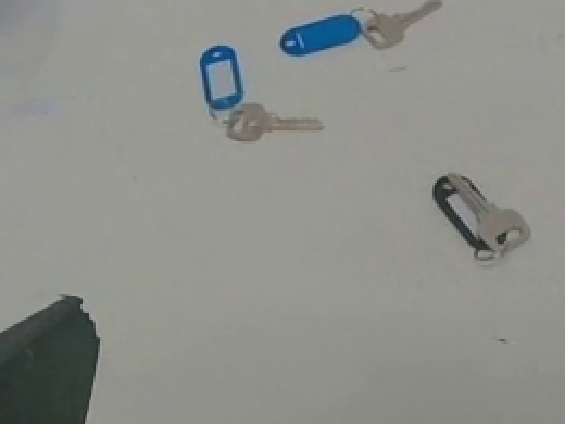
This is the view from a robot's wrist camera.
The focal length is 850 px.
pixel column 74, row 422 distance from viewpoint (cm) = 14
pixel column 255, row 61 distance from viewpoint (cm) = 50
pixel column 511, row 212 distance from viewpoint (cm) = 42
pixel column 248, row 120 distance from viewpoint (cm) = 48
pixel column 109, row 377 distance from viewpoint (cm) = 40
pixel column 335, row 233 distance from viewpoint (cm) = 43
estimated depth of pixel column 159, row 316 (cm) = 42
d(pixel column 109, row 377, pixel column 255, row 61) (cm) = 20
